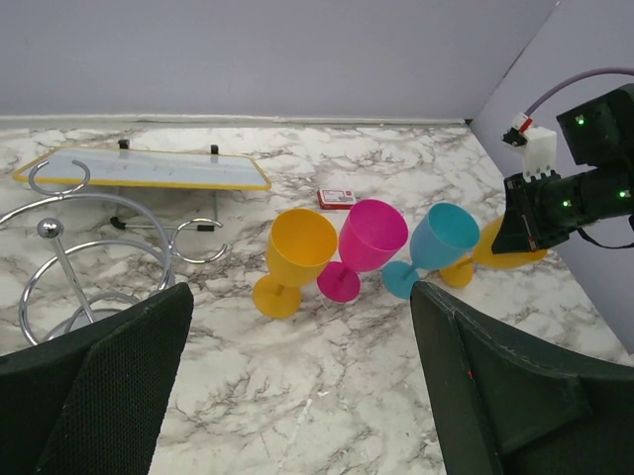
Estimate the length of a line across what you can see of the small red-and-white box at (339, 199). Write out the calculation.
Actual span ≈ 7.2 cm
Edges: (318, 199), (355, 199)
Span in the image = 355 - 318 = 37 px
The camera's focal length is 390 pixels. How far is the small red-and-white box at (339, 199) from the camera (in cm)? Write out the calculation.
Depth = focal length * actual span / span in the image = 390 * 7.2 / 37 = 75.9 cm
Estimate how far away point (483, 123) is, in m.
1.04
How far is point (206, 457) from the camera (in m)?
0.45
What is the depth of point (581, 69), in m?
0.80
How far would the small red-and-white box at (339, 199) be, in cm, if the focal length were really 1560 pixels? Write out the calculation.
Depth = focal length * actual span / span in the image = 1560 * 7.2 / 37 = 303.6 cm
